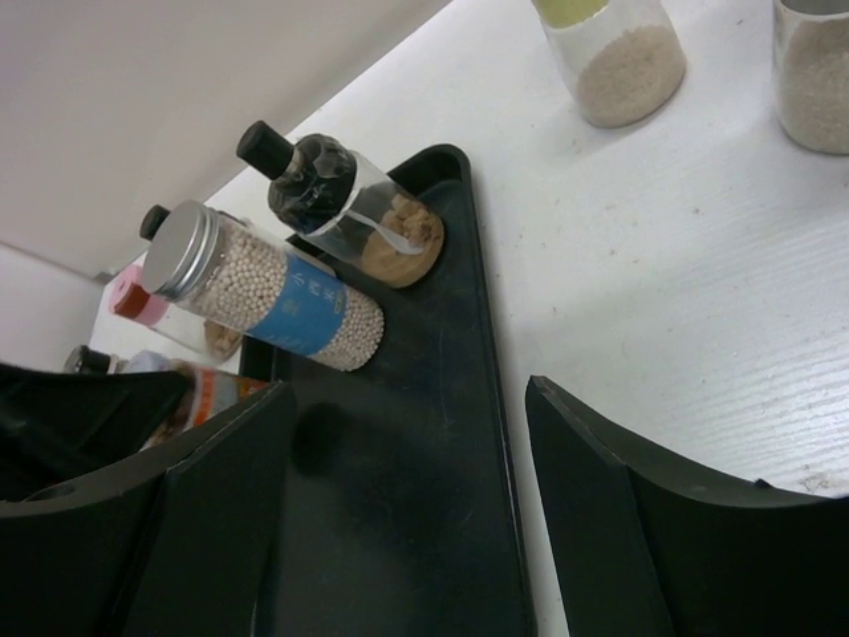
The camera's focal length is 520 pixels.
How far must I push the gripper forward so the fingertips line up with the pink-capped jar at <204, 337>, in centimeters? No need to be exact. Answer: 22cm from the fingertips.
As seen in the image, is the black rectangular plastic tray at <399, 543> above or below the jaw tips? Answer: The black rectangular plastic tray at <399, 543> appears below the jaw tips in the image.
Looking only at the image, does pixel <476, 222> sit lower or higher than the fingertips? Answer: In the image, pixel <476, 222> appears higher than the fingertips.
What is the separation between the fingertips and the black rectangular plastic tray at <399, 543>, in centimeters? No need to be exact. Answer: 19cm in a straight line.
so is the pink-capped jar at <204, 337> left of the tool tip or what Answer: Yes
